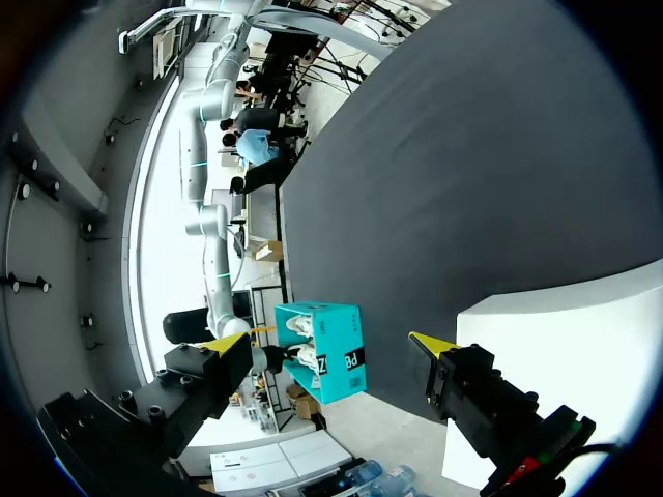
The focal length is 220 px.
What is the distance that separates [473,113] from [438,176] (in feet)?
0.514

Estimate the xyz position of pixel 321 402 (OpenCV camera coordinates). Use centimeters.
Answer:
(-2.3, 43.5, 53.5)

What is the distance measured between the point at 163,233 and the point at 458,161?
12.191ft

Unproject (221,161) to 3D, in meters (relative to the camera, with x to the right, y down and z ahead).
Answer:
(-1.898, -1.625, 3.254)

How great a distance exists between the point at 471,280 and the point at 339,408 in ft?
8.972

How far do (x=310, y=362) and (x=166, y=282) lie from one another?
10.103 feet

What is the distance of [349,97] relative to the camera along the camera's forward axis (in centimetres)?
61.1

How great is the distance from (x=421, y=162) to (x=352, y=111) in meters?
0.351

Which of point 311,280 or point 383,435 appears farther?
point 383,435

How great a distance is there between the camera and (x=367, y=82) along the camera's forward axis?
0.522 m

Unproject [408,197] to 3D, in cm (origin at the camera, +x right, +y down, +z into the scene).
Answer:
(17.6, -12.6, 45.3)

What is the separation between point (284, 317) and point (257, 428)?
10.213 feet

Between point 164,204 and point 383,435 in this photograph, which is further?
point 164,204

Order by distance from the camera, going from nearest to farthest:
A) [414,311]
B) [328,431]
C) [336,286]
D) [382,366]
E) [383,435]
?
1. [414,311]
2. [382,366]
3. [336,286]
4. [383,435]
5. [328,431]

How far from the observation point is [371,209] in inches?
22.37

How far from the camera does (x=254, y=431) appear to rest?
2.426 meters

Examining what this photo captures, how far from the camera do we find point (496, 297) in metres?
0.260

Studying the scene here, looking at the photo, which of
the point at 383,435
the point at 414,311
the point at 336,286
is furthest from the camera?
the point at 383,435

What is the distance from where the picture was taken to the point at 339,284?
0.728 metres

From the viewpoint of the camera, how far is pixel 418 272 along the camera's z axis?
1.455ft

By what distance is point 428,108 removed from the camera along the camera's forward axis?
366 millimetres

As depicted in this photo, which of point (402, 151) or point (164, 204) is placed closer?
point (402, 151)

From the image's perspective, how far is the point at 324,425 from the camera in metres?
2.663
